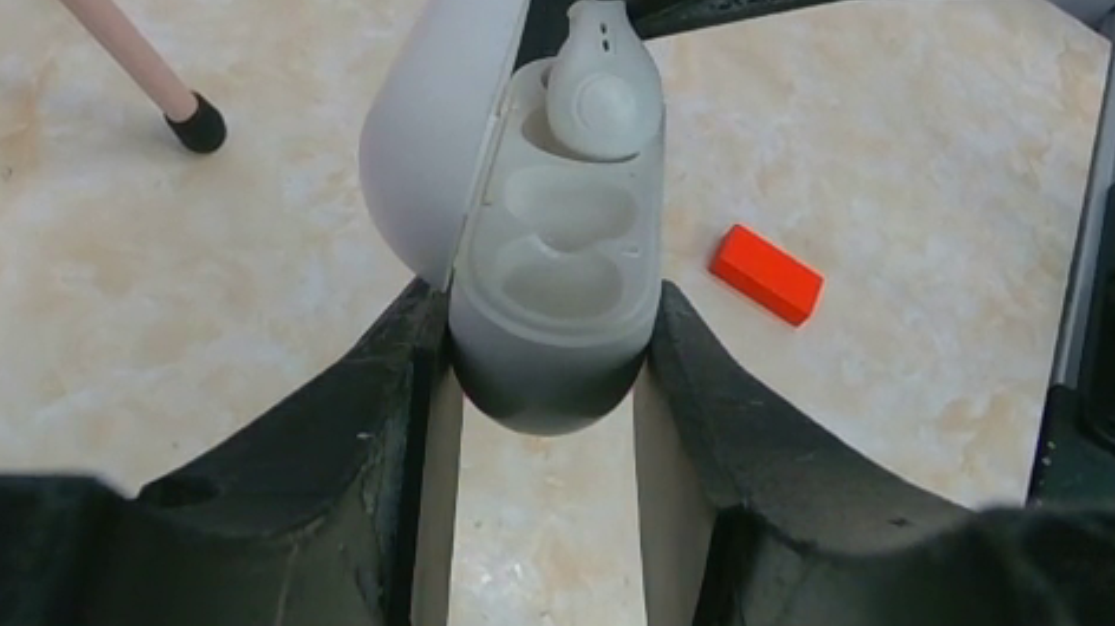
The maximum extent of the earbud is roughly 2.2 cm.
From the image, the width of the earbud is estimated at 1.5 cm.
